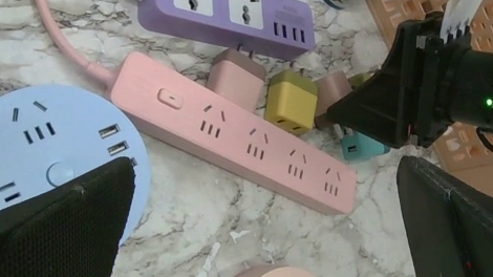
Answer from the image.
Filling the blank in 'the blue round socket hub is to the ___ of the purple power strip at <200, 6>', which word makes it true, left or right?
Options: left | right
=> left
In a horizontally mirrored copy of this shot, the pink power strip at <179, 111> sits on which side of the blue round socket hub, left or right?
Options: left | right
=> left
